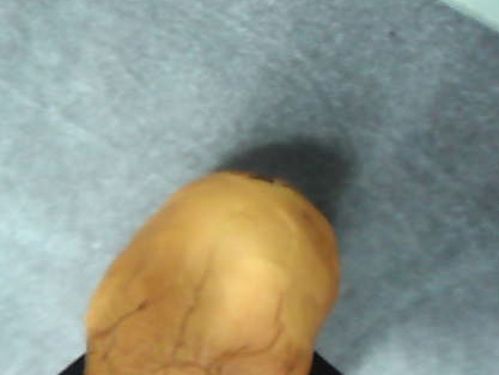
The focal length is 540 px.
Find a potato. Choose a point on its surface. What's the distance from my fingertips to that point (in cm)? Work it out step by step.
Where the fingertips would meet: at (195, 368), depth ≈ 12.3 cm
Potato: at (207, 313), depth ≈ 9.6 cm
Ahead = object depth − fingertip depth = 9.6 − 12.3 = -2.7 cm
Right of the fingertips ≈ 0.2 cm
Down from the fingertips ≈ -1.6 cm
Distance = √(ahead² + right² + down²) = √((-2.7)² + 0.2² + (-1.6)²) = 3.1 cm
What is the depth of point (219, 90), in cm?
13.0
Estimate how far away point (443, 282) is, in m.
0.131
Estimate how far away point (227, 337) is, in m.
0.095
